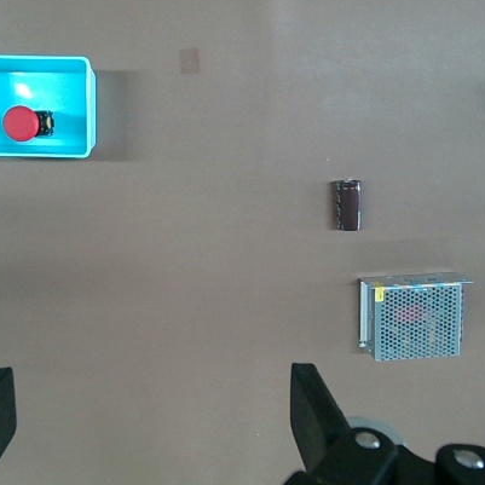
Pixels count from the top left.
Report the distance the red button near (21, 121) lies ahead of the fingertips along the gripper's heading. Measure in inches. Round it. 14 inches
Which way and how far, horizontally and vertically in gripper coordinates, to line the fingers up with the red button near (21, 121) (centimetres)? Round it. left by 17 centimetres / up by 12 centimetres
